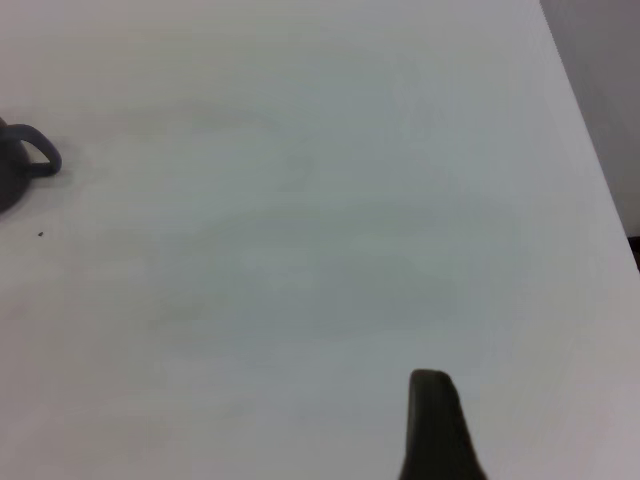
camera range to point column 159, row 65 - 646 millimetres
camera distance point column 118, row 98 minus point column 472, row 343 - 131 millimetres
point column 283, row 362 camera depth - 487 millimetres
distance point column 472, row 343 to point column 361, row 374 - 94 millimetres
